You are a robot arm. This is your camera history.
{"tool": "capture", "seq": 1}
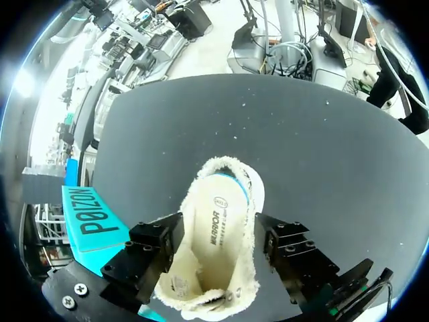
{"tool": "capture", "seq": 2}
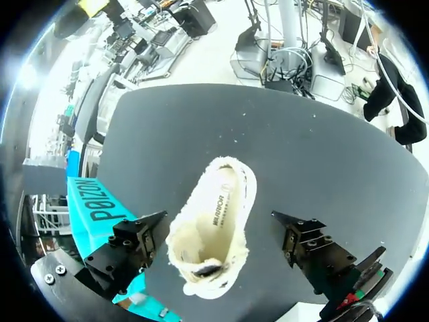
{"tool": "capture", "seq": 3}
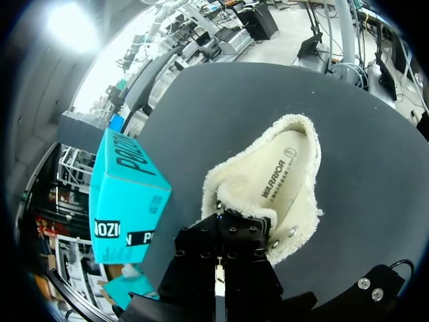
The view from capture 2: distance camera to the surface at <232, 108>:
24.6 cm.
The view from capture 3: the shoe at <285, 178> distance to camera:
15.7 cm.
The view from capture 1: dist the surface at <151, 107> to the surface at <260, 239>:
32.2 cm.
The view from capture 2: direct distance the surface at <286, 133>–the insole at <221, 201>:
14.9 cm.
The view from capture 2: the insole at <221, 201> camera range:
21.0 cm.
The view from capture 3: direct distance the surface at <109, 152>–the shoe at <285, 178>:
34.9 cm.
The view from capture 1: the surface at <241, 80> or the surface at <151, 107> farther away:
The surface at <151, 107>.
